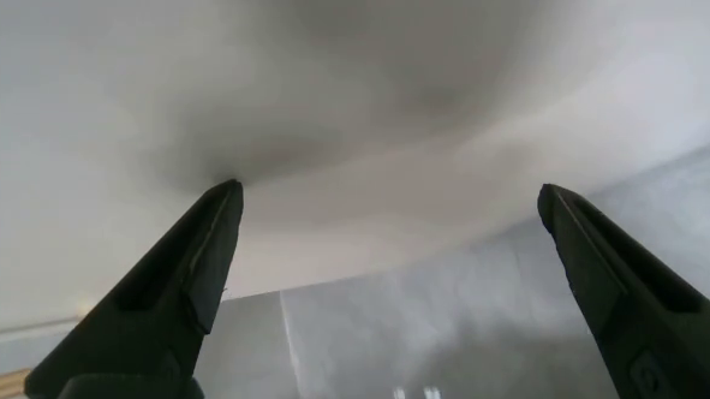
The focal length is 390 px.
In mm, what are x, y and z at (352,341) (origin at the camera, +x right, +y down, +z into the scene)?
(-5, 304, 832)

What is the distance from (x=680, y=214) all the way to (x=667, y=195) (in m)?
0.03

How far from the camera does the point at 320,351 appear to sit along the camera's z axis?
88.2 cm

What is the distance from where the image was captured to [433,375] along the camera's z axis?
714mm

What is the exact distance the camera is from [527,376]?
0.61 metres

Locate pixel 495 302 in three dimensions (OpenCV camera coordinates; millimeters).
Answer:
(236, 173, 650)

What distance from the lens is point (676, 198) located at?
511 mm

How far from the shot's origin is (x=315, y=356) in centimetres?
88.7

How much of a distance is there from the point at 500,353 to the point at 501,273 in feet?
0.44

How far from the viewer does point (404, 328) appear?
29.75 inches

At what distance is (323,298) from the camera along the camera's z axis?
88.2cm

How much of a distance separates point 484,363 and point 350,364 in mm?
297

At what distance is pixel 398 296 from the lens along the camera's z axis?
30.23 inches

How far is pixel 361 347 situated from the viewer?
81.8 centimetres

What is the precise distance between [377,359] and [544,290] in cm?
36.1

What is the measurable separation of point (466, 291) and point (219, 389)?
1.628ft

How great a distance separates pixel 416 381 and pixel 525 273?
29.8 centimetres

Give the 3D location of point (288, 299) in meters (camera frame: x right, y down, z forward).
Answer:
(-0.154, 0.236, 0.921)
